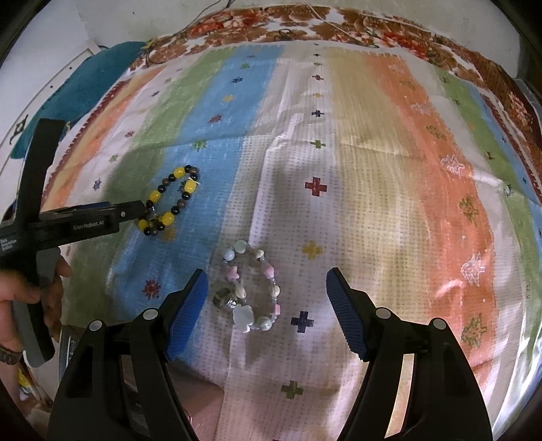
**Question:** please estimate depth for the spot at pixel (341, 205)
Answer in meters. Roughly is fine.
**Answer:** roughly 0.18 meters

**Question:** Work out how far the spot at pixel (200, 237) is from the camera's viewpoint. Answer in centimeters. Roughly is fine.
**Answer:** roughly 19 centimeters

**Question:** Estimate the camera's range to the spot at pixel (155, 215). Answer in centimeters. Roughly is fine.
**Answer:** roughly 21 centimeters

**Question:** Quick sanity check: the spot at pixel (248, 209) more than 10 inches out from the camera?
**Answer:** no

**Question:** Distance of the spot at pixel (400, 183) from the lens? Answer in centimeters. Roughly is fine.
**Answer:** roughly 18 centimeters

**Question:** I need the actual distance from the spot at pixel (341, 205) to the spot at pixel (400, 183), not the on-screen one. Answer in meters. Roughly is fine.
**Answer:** roughly 0.07 meters

